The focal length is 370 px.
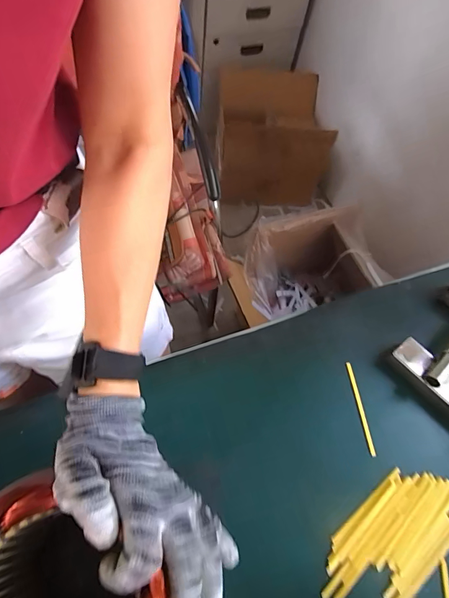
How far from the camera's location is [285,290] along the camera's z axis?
3.516 feet

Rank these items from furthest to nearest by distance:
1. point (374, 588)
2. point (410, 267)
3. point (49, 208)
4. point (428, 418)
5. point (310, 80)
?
point (310, 80) → point (410, 267) → point (428, 418) → point (374, 588) → point (49, 208)

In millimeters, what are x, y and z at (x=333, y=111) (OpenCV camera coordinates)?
(394, -678, 1368)

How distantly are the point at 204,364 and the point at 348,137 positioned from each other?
3.869 feet

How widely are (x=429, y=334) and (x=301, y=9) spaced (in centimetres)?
131.0

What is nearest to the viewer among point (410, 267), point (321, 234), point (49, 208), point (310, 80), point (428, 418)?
point (49, 208)

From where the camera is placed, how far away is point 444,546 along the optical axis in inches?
15.45

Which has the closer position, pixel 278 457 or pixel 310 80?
pixel 278 457

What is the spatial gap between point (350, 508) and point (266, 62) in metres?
1.50

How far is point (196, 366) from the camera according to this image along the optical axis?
465 mm

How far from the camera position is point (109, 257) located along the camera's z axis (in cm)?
28.0

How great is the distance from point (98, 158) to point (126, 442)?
0.703ft

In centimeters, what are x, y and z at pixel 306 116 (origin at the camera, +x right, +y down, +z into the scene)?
(31.0, -69.3, 143.2)

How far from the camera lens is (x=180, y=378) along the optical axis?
45.2 centimetres

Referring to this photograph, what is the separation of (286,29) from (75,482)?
1575 millimetres

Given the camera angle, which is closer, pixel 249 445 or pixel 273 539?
pixel 273 539

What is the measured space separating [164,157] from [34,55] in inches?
5.06

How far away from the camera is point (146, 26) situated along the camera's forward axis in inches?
8.69

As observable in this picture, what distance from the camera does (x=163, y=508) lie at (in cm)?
23.0

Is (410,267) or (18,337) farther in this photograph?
(410,267)

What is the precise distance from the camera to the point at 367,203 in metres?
1.33

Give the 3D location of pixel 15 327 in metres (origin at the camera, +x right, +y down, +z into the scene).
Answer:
(-0.220, 0.031, 0.387)

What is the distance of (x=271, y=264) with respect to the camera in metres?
1.02
